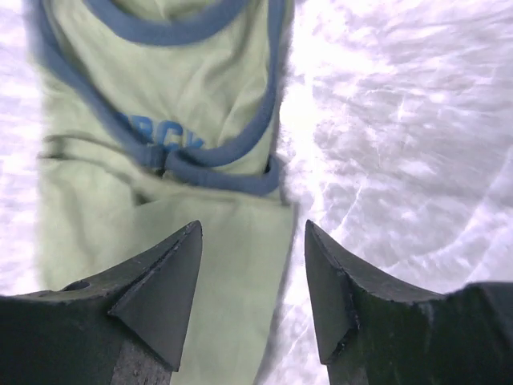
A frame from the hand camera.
- How much reach is still needed along the approach axis to get level with the green cloth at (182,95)? Report lengths in centimeters.
- 13.7 cm
- From the jaws, how far left or right is the green cloth? Report lengths in centimeters.
- 6.0 cm to the left
